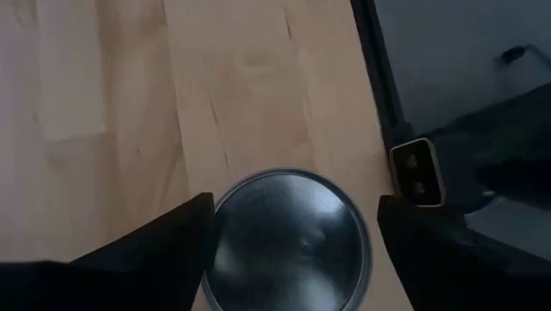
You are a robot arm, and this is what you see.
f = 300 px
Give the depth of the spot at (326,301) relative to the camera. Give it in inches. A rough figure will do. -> Depth: 4 inches.
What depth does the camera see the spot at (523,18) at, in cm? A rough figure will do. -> I'd say 26 centimetres.
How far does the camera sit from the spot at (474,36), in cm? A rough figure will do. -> Maybe 25 centimetres.
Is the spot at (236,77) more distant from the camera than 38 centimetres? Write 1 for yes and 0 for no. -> 0
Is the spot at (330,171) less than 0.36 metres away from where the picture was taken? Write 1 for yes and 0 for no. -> 1
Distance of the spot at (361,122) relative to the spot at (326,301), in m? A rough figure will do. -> They're about 0.15 metres apart.
